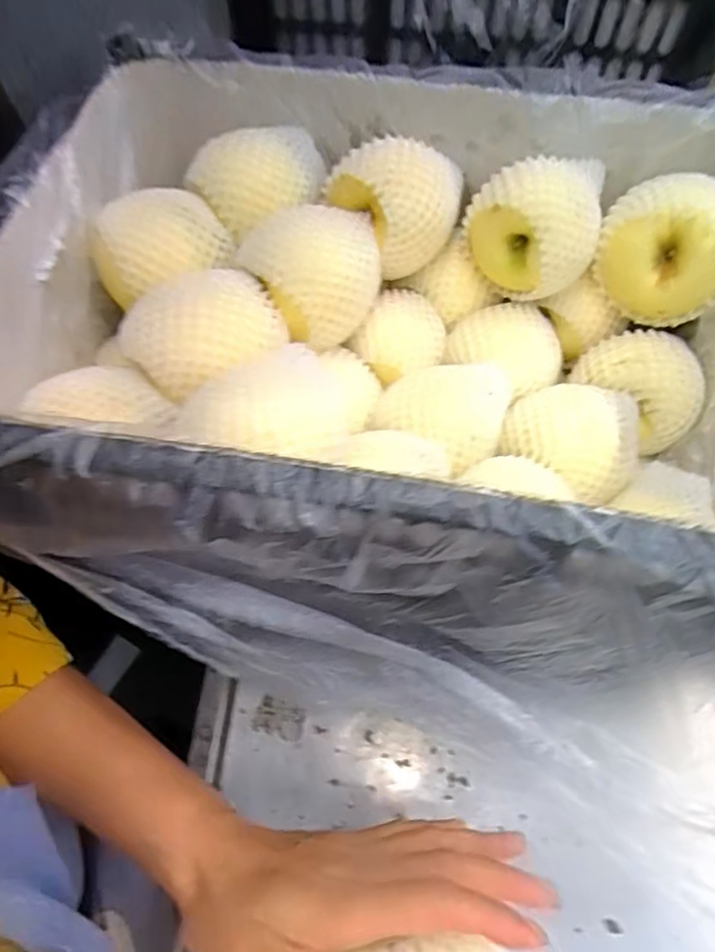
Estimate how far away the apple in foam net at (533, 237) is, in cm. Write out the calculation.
Endpoints: (533, 157), (533, 301)
Real span ≈ 10.2 cm
Span in pixels = 301 - 157 = 144 px
Focal length ≈ 590 px
Distance = focal length * real span / span in pixels = 590 * 10.2 / 144 = 41.8 cm
